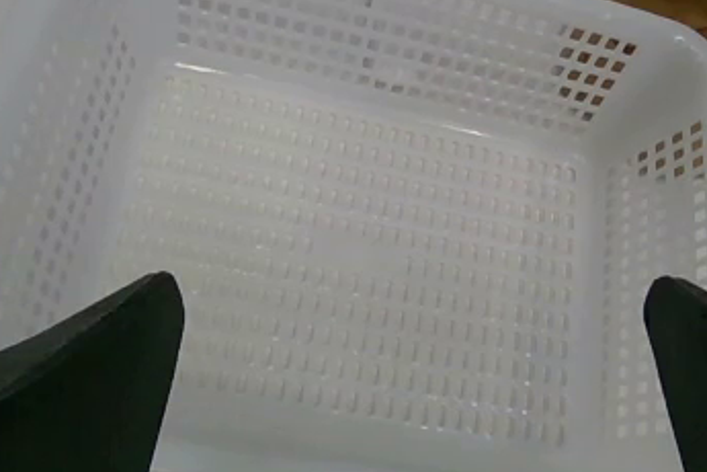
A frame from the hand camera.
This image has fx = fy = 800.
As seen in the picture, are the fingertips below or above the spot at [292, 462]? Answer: above
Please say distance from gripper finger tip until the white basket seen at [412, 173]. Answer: 32.8 cm
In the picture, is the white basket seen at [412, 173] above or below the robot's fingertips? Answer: above
